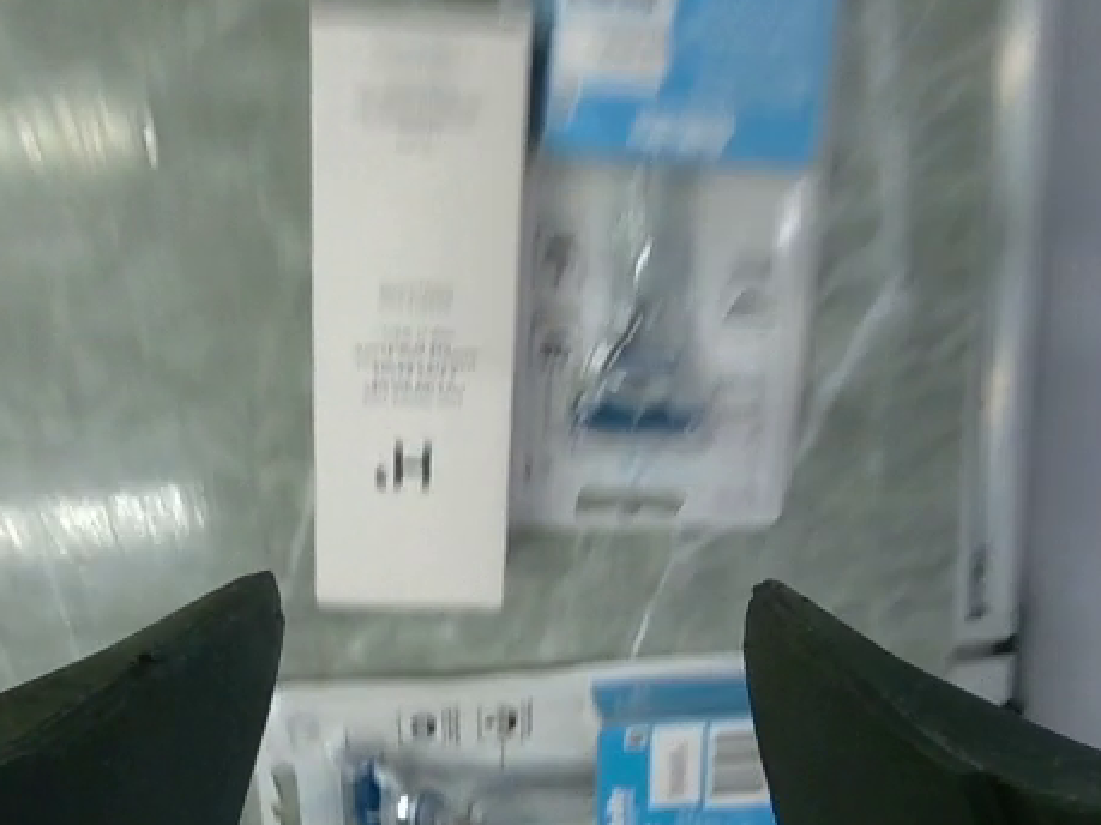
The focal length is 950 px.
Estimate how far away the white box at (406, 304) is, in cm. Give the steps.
Actual size ≈ 5.6 cm
Edges: (313, 304), (516, 304)
Size in pixels = 516 - 313 = 203 px
Depth = focal length × actual size / size in pixels = 950 × 5.6 / 203 = 26.2 cm
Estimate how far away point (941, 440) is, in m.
0.33
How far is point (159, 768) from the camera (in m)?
0.10
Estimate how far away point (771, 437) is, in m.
0.32
